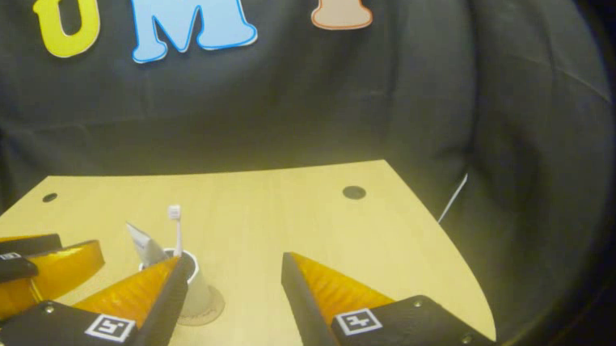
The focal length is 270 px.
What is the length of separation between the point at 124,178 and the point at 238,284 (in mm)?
542

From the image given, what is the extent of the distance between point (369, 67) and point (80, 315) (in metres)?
0.669

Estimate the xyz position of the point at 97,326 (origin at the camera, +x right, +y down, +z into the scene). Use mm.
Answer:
(-63, 64, 52)

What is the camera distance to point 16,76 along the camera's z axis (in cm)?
42.3

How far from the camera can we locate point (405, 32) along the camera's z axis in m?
0.520

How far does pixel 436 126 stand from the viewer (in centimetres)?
63.7

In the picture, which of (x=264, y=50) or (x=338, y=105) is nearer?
(x=264, y=50)

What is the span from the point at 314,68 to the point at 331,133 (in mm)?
192

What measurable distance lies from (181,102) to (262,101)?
0.218m

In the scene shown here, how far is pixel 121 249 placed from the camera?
389 millimetres

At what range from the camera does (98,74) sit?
526 millimetres

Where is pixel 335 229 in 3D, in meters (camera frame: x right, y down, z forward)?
(0.058, 0.121, 0.491)

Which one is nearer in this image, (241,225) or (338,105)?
(241,225)

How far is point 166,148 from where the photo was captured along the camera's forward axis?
66.8 cm

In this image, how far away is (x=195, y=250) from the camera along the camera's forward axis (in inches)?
16.71

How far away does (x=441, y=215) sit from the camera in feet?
2.537
